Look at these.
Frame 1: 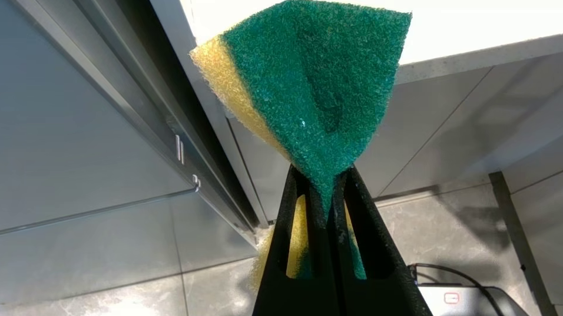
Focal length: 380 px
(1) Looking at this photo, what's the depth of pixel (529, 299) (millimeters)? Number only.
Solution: 1040
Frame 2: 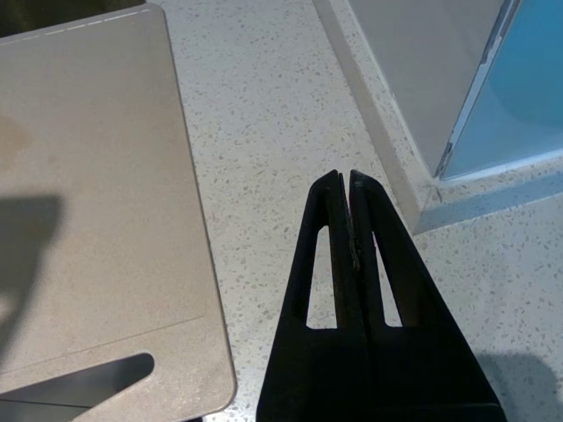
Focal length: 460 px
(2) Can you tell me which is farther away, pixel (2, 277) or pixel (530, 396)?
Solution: pixel (2, 277)
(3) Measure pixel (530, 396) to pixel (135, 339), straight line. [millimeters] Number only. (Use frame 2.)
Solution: 263
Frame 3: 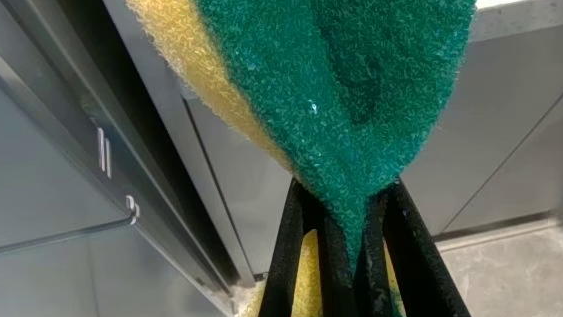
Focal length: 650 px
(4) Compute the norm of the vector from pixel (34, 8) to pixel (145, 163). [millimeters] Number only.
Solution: 181
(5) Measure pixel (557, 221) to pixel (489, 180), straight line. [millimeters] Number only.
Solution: 481
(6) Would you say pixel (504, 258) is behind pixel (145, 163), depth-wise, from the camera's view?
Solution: yes
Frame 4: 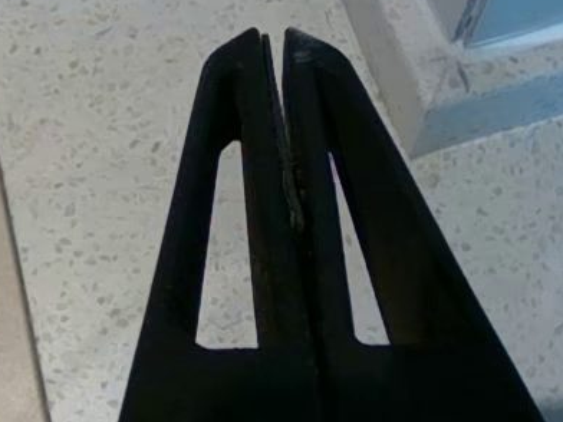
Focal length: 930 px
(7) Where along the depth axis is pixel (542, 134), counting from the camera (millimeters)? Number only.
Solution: 355
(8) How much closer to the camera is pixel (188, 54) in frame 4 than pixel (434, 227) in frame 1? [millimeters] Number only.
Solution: 772
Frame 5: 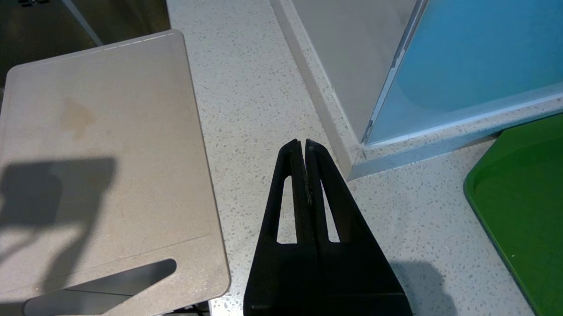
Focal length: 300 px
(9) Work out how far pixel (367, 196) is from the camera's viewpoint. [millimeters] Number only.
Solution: 337
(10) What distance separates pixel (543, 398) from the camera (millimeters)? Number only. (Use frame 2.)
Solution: 285
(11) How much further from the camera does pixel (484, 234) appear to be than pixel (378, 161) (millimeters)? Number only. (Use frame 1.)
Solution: 418
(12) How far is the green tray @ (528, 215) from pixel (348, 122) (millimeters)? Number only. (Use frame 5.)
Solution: 209
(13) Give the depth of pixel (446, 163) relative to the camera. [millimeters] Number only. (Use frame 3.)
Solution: 686
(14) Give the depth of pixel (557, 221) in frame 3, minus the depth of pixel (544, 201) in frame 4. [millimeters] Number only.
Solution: 835
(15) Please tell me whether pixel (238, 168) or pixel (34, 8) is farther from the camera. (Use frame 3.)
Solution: pixel (238, 168)
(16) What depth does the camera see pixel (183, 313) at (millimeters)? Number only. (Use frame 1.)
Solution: 1046
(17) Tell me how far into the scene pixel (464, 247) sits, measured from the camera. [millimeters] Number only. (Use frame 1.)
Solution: 1106
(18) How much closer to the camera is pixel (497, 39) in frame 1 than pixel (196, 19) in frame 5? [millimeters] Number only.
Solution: 115
